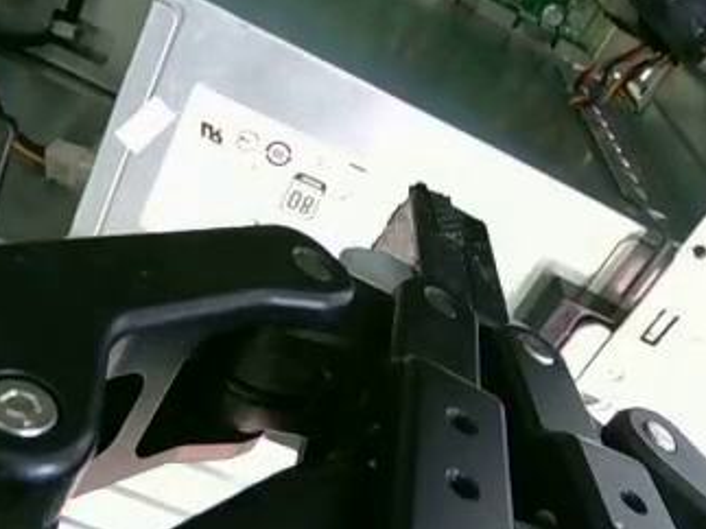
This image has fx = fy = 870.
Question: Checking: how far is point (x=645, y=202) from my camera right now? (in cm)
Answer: 23.8 centimeters.

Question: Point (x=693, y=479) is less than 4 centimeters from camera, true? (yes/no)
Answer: No.

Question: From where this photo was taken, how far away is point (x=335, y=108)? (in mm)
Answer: 211 millimeters.

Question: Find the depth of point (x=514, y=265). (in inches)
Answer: 9.0 inches.

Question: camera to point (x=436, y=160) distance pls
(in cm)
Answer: 21.6 centimeters.

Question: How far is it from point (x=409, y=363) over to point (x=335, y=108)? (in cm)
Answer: 12.3 centimeters.

